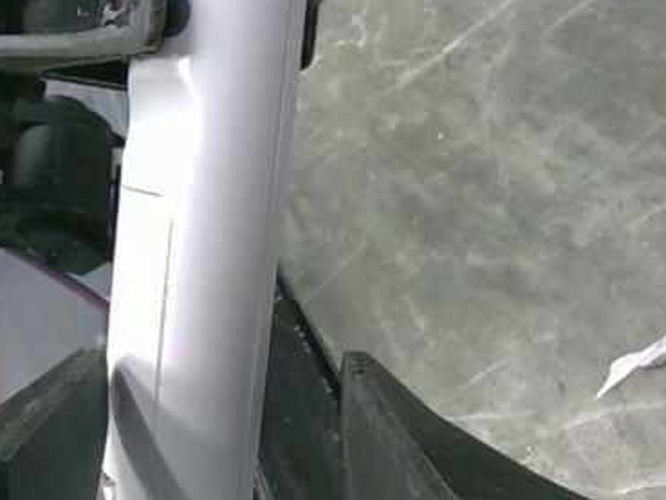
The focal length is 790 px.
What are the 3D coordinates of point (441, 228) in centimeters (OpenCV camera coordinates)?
(5.1, -1.0, 38.4)

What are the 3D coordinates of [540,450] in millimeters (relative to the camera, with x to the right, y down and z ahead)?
(82, 80, 321)

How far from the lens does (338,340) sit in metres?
0.41

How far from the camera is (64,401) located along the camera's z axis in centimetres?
11.1

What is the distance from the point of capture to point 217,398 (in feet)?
0.43

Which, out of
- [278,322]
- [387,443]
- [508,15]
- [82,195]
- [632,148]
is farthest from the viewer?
[278,322]

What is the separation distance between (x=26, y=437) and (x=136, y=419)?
45 millimetres

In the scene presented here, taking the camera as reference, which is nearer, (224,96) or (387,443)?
(387,443)

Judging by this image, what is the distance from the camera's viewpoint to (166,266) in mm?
133

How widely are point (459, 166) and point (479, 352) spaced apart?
91 mm

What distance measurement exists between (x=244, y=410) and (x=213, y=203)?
0.04m

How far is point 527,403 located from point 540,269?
2.21 inches

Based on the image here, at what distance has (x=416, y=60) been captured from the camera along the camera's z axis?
0.42 m

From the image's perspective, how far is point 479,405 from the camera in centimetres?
34.5

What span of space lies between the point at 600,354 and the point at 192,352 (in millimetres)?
224

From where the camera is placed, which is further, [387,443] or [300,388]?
[300,388]

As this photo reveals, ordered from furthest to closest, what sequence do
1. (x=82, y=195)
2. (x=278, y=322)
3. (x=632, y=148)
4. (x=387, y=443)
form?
(x=278, y=322)
(x=82, y=195)
(x=632, y=148)
(x=387, y=443)

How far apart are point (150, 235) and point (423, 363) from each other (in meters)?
0.25

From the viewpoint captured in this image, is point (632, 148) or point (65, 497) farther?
point (632, 148)

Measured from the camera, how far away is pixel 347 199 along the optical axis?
1.423 feet

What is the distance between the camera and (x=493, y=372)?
0.34m

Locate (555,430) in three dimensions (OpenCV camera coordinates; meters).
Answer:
(0.087, 0.072, 0.319)

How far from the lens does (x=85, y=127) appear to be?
42.8cm
